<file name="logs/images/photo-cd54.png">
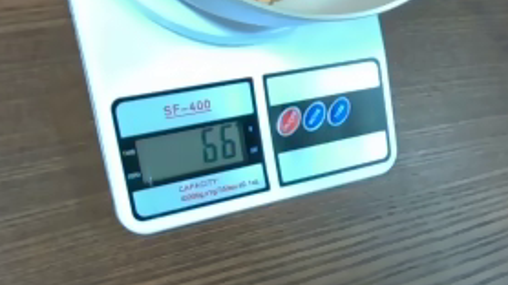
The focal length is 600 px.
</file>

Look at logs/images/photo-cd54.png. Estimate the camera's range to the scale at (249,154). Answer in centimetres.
Around 28.7 cm

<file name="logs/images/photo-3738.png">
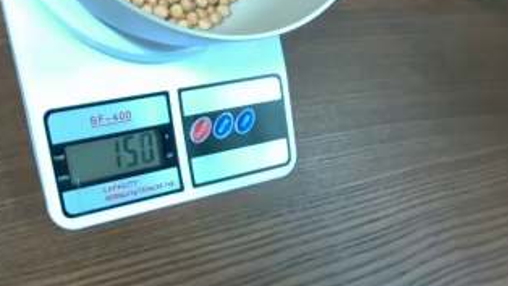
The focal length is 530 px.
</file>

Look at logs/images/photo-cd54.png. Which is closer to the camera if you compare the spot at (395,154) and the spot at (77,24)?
The spot at (77,24)

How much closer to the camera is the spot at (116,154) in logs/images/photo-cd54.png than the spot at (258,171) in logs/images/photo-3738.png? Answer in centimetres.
5.1 cm

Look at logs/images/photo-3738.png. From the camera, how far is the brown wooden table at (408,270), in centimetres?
Around 38.7 cm

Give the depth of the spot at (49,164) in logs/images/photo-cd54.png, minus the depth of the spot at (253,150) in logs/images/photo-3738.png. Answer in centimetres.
-4.1 cm

